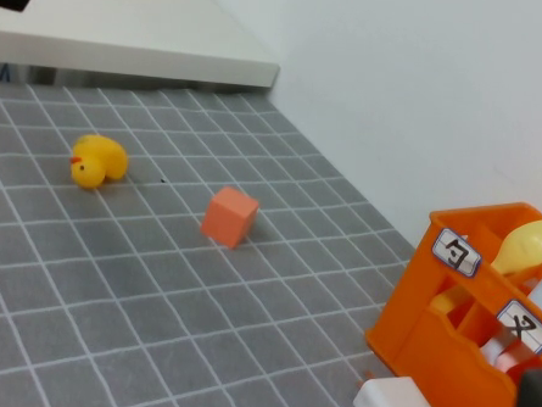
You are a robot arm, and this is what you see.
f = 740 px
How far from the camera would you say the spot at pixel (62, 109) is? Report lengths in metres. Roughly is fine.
0.72 m

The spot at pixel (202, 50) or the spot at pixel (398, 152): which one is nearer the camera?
the spot at pixel (398, 152)

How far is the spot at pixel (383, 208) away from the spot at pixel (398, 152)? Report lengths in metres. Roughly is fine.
0.06 m

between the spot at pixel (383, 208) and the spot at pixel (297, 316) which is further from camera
the spot at pixel (383, 208)

